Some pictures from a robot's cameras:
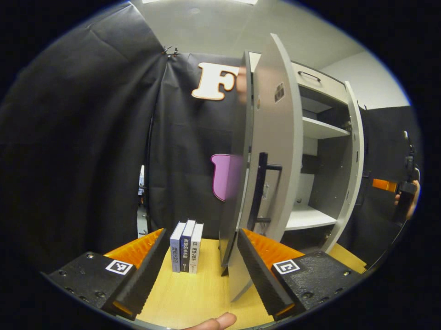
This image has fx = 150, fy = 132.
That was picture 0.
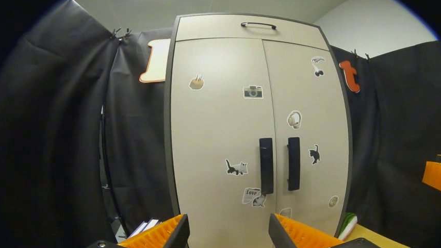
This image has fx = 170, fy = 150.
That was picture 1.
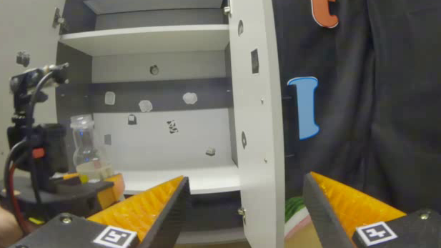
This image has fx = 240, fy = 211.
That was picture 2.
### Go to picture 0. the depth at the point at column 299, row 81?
~42.6 cm

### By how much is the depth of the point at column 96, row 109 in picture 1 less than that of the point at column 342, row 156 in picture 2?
45.6 cm

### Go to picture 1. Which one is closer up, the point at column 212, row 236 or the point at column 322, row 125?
the point at column 212, row 236

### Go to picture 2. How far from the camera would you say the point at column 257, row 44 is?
~32.1 cm

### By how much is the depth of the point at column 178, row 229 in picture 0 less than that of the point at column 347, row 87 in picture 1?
29.0 cm

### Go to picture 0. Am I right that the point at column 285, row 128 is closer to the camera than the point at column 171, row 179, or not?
yes

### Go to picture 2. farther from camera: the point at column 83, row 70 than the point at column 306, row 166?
no

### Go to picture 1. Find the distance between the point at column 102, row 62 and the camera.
~63.8 cm

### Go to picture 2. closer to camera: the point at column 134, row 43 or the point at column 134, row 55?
the point at column 134, row 43

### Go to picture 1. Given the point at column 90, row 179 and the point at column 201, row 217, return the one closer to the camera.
the point at column 201, row 217

